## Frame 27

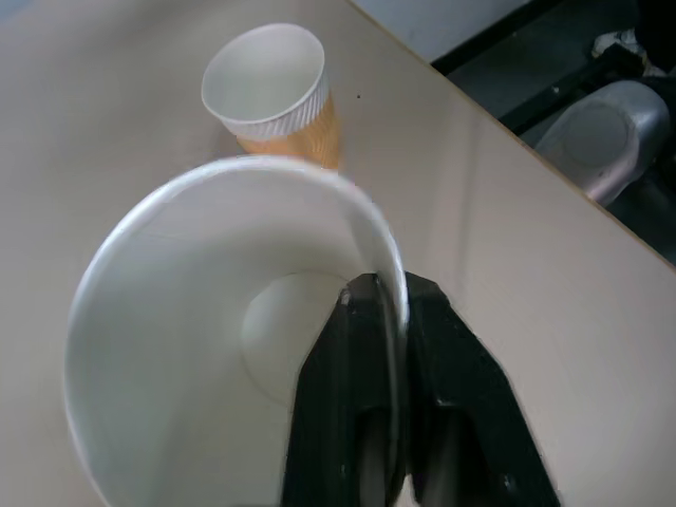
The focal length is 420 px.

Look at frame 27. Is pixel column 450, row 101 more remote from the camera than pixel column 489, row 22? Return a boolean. False
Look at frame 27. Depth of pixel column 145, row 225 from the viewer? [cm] Roughly 8.8 centimetres from the viewpoint.
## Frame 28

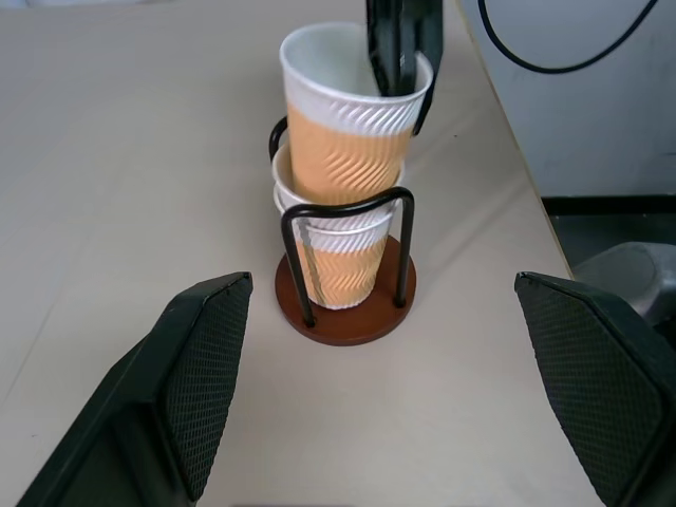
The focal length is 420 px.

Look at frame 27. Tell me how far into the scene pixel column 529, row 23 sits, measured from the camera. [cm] I'd estimate 109.8 centimetres.
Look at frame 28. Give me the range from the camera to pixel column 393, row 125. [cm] The camera is 18.0 centimetres from pixel column 393, row 125.
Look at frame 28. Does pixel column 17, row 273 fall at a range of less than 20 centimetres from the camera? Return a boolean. False
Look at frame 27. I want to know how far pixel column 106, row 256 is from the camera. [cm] The camera is 8.5 centimetres from pixel column 106, row 256.
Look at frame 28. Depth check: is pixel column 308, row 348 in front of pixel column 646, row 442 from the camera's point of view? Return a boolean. False
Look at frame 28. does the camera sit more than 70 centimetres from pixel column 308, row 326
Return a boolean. False
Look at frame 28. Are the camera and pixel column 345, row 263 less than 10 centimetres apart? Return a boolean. False
